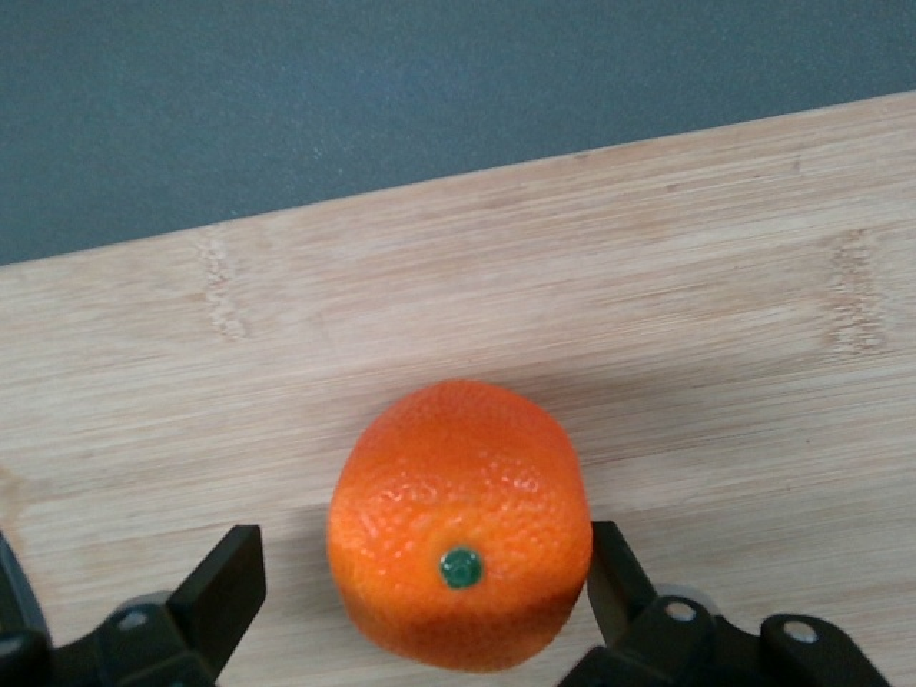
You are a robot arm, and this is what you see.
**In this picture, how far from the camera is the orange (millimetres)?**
Maybe 111 millimeters.

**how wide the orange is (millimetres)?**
It's about 58 millimeters across.

